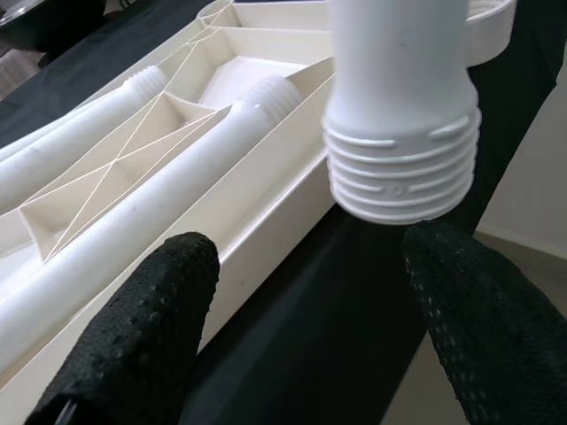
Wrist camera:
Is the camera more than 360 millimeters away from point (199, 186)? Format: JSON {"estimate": false}
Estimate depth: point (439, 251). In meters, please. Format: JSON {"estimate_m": 0.082}
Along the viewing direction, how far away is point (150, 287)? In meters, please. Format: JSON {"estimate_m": 0.069}
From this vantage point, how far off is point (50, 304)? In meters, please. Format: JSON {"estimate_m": 0.166}
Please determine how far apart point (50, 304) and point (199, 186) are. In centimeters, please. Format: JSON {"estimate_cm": 8.7}
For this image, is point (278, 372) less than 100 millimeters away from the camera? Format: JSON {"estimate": false}
